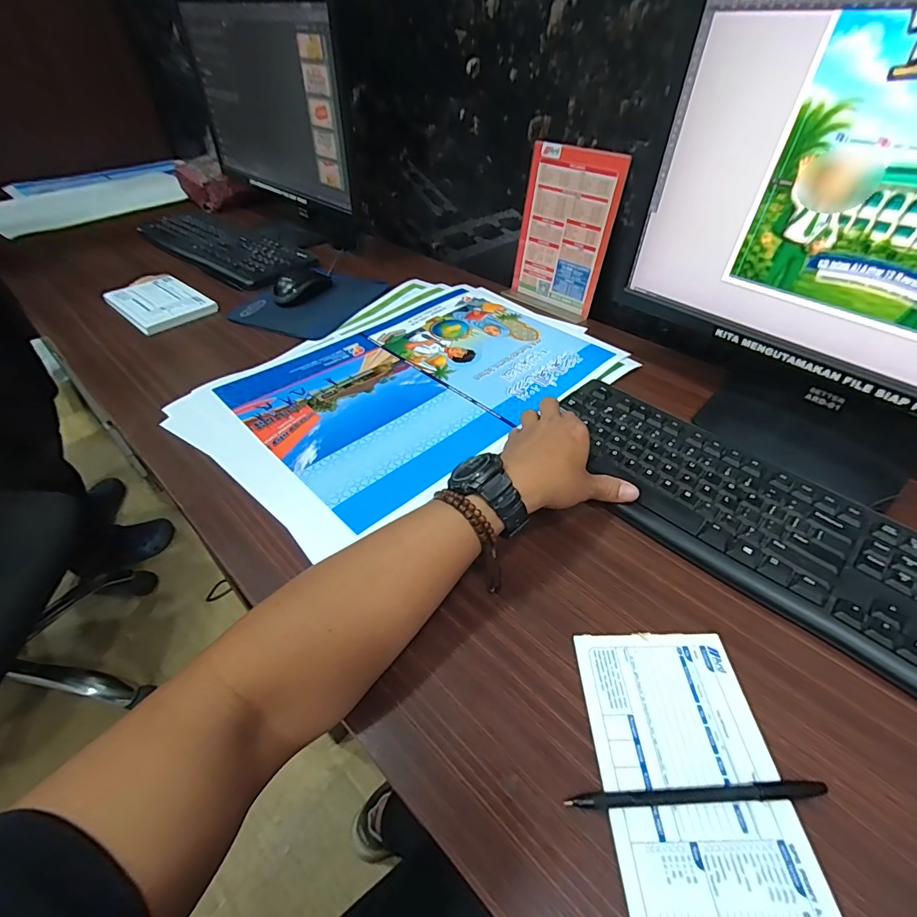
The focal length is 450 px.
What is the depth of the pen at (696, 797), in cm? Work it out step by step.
Edge pixels: (564, 802), (827, 788)
Actual size across the line of sight ≈ 15.4 cm
Size in the image = √((827 - 564)² + (802 - 788)²) = 263 px
Distance = focal length · actual size / size in the image = 450 · 15.4 / 263 = 26.3 cm
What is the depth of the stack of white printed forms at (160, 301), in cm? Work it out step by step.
Edge pixels: (103, 295), (218, 310)
Actual size across the line of sight ≈ 18.5 cm
Size in the image = √((218 - 103)² + (310 - 295)²) = 116 px
Distance = focal length · actual size / size in the image = 450 · 18.5 / 116 = 71.8 cm
